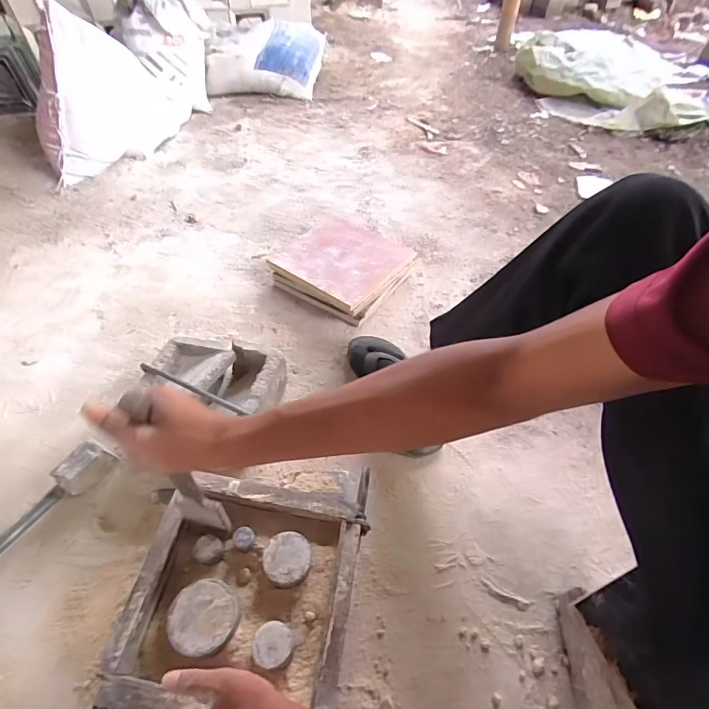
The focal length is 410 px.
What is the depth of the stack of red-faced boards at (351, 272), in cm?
98.8
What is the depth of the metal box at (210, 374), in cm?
74.7
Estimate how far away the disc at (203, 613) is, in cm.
47.0
